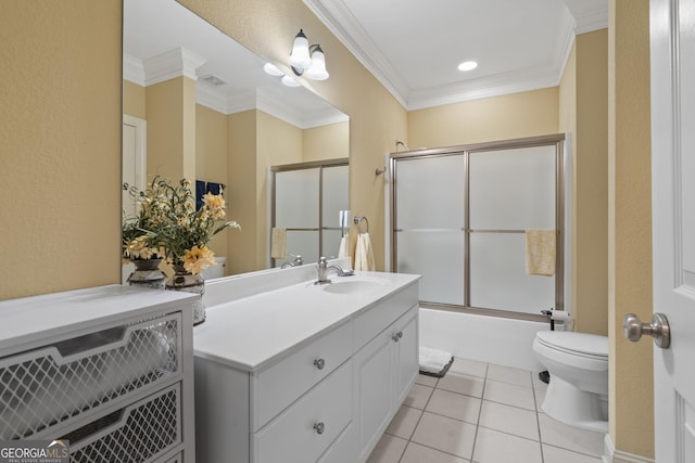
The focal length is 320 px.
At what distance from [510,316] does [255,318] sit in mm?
2278

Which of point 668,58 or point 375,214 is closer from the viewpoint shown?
point 668,58

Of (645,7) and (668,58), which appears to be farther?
(645,7)

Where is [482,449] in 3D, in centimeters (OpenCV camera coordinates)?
(68, 109, 160)

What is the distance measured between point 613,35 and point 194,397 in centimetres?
218

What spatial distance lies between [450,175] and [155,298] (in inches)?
107

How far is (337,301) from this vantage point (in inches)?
55.4

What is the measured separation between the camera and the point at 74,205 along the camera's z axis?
2.98 feet

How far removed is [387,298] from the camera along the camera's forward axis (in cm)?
158

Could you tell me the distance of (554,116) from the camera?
3.07 metres

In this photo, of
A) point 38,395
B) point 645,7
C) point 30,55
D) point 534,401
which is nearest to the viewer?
point 38,395

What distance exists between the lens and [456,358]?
2686 millimetres

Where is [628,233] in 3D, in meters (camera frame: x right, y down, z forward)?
(1.22, 0.01, 1.39)

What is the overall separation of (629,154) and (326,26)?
1.85m

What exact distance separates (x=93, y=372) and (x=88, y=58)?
88 centimetres

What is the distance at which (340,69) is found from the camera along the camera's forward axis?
89.5 inches

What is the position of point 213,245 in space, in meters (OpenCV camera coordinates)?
(-0.57, 0.06, 1.37)

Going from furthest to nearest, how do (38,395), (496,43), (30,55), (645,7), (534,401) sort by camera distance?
(496,43) → (534,401) → (645,7) → (30,55) → (38,395)

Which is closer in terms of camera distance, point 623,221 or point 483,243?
point 623,221

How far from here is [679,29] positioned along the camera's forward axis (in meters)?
0.58

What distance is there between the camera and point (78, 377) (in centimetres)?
62

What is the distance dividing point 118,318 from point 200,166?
81 cm

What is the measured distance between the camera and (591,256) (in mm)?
2168
